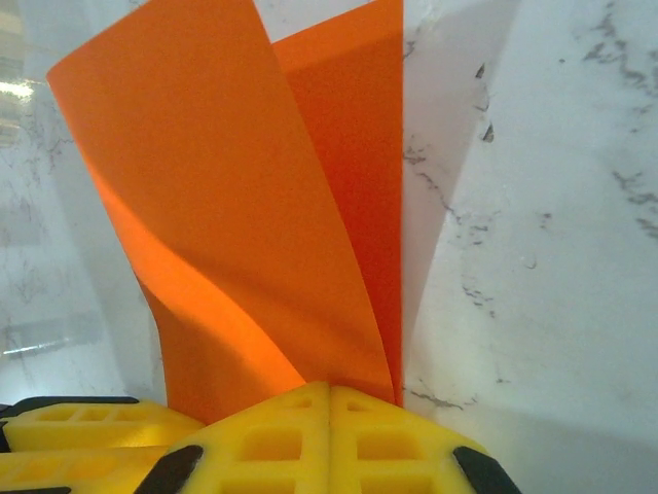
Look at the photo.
Question: Is the camera more than 180 mm away from the spot at pixel (150, 127)? (Y/N)
Answer: N

Question: Is the camera more than 45 mm away from the spot at pixel (120, 38)? (Y/N)
Answer: Y

Question: Is the camera more than 200 mm away from the spot at pixel (191, 368)? (Y/N)
Answer: N

